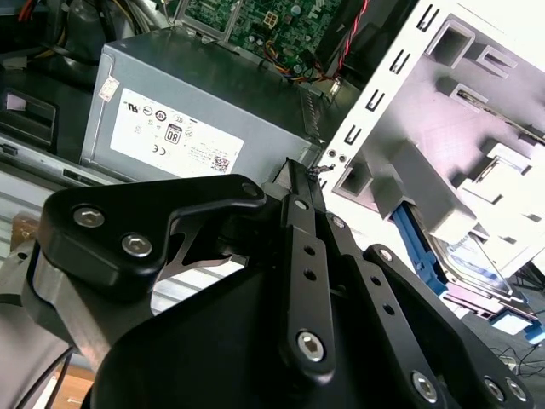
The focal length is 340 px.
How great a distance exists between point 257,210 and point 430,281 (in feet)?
0.729

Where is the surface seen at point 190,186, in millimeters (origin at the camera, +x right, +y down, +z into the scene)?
(-24, -5, 101)

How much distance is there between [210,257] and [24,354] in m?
0.412

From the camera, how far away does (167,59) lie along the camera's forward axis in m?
0.210

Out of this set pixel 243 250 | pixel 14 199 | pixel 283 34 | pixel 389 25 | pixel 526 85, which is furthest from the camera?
pixel 14 199

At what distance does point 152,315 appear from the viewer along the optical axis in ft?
0.239

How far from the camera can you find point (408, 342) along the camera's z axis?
0.243 ft

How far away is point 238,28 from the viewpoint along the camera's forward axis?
300 millimetres

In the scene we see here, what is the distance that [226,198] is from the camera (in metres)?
0.103

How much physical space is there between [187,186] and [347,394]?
68 mm

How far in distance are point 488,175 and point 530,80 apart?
3.93 inches

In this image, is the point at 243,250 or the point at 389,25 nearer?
the point at 243,250

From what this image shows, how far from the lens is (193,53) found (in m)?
0.248

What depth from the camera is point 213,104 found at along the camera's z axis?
0.656 ft

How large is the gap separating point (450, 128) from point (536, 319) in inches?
7.72

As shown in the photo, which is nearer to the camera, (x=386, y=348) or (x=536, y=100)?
(x=386, y=348)

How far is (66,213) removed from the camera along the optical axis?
0.239 ft

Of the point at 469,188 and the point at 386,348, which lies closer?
the point at 386,348

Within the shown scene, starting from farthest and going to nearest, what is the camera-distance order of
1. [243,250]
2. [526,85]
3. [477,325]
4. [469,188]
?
[477,325], [469,188], [526,85], [243,250]

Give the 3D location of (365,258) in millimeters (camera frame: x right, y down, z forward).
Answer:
(33, 19, 117)

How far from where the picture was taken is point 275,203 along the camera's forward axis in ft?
0.406

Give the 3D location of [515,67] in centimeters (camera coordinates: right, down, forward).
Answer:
(23.4, -12.9, 32.0)
